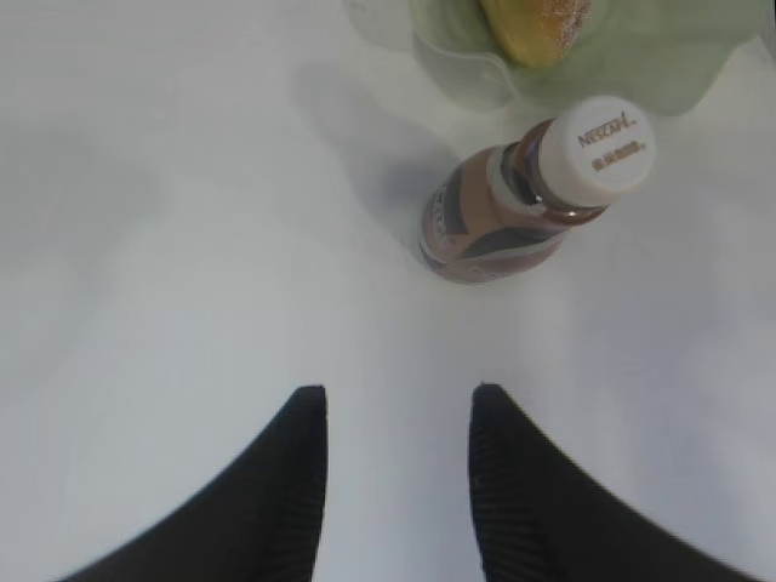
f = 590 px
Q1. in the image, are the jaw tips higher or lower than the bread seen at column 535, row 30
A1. lower

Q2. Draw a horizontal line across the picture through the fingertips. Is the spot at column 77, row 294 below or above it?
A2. above

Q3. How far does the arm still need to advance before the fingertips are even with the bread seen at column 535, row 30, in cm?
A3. ~23.6 cm

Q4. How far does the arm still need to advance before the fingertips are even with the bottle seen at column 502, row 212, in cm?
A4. ~12.2 cm

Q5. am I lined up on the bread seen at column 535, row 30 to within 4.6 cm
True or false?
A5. false

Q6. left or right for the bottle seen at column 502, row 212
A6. right

